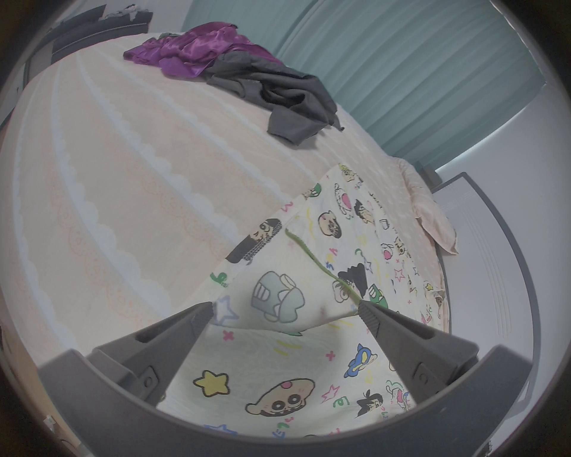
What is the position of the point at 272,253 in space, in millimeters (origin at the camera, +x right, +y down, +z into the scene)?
(-11, 23, 139)

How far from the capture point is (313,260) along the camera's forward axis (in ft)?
0.515

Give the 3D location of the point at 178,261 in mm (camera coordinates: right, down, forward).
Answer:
(-77, 24, 96)

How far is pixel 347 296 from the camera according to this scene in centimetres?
15.4

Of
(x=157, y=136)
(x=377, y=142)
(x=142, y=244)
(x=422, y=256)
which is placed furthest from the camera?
(x=377, y=142)

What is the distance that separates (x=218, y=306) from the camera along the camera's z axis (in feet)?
0.320

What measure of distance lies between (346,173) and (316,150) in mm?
74

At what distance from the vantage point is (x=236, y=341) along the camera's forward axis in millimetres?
83

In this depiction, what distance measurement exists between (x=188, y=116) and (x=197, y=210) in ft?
0.468

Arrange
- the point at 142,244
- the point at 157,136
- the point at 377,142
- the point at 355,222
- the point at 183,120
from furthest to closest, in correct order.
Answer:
1. the point at 377,142
2. the point at 355,222
3. the point at 183,120
4. the point at 157,136
5. the point at 142,244

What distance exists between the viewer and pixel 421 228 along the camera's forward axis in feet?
1.869

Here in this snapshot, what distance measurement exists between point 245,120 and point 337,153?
0.222 metres

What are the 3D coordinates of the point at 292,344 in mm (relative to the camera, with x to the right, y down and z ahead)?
(5, 81, 92)

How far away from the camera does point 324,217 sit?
0.189 m

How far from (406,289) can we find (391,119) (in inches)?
55.97

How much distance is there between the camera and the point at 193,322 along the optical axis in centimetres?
6.8

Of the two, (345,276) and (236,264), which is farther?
(345,276)

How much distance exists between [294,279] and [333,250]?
6.3 cm

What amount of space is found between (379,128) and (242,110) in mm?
1396

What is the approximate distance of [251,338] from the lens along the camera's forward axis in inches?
3.43

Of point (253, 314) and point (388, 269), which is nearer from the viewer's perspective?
point (253, 314)

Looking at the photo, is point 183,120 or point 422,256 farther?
point 422,256

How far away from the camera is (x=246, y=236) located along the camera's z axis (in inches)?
5.21
